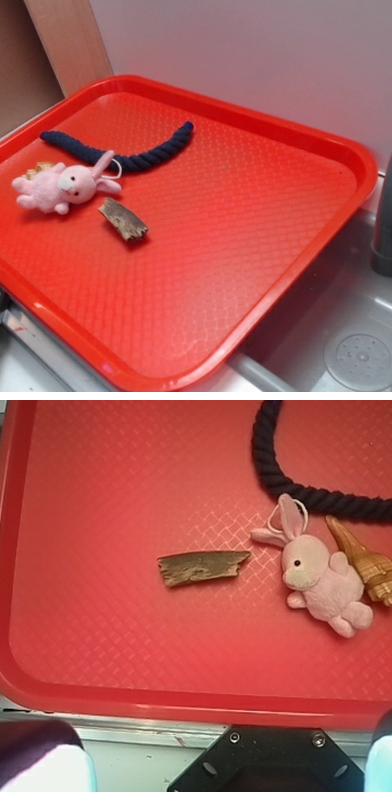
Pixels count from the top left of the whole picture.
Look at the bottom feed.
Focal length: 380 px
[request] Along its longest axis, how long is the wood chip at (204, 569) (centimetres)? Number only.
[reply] 6.5
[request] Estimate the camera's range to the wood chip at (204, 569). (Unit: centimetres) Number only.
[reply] 27.5
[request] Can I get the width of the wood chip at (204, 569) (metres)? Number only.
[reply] 0.022
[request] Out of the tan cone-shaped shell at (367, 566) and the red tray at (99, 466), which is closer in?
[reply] tan cone-shaped shell
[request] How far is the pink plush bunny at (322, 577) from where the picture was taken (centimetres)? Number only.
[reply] 25.5
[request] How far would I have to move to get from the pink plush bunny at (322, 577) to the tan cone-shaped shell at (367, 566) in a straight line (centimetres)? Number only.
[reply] 3.6
